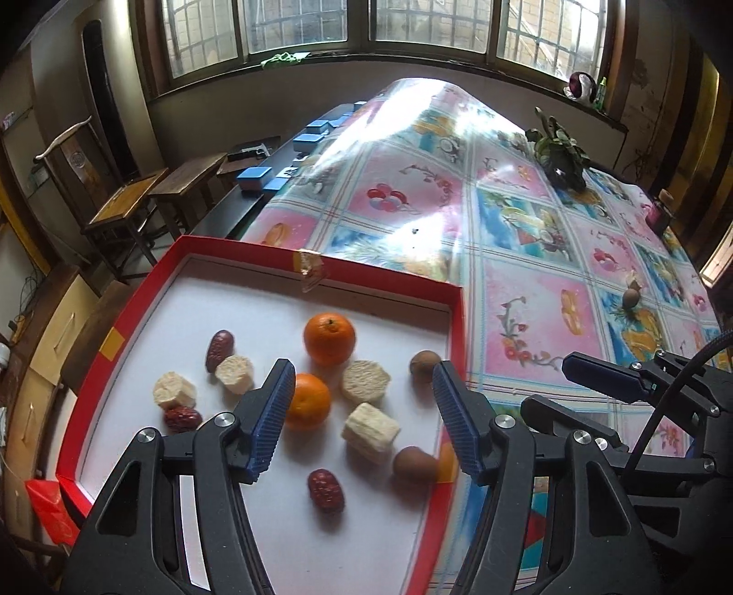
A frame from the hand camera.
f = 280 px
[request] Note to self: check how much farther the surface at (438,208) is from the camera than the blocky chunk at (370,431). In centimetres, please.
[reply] 17.9
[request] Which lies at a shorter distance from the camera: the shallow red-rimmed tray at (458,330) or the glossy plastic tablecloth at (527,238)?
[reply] shallow red-rimmed tray
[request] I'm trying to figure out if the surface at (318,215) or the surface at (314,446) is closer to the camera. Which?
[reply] surface at (314,446)
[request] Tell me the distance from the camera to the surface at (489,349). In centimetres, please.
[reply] 20.1
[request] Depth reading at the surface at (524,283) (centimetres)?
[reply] 24.1
